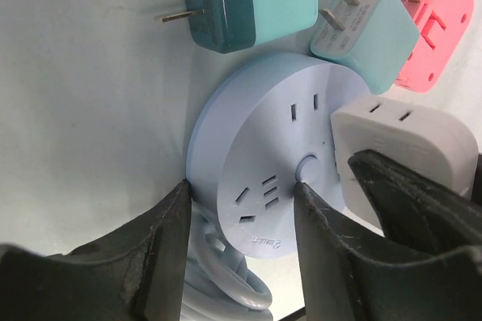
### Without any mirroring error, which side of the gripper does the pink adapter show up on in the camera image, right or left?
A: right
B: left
A

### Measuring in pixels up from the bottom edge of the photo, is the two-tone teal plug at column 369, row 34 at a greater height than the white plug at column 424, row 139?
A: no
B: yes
B

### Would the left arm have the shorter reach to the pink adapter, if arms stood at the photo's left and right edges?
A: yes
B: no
B

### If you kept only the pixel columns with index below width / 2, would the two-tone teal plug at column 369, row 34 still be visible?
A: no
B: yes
A

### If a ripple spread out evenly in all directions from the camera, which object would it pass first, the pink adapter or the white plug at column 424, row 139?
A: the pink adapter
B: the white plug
B

